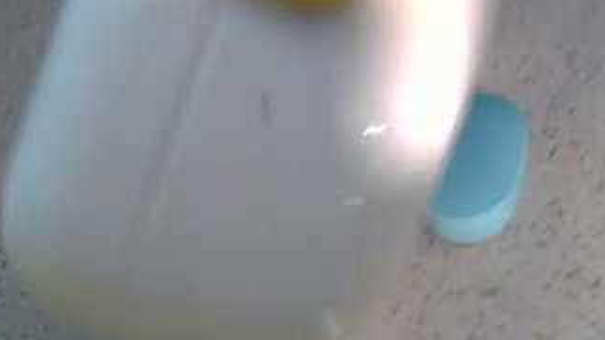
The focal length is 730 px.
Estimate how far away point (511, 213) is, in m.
0.285
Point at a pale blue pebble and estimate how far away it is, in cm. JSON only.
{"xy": [478, 173], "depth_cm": 27.0}
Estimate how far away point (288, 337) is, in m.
0.081
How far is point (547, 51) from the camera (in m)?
0.330
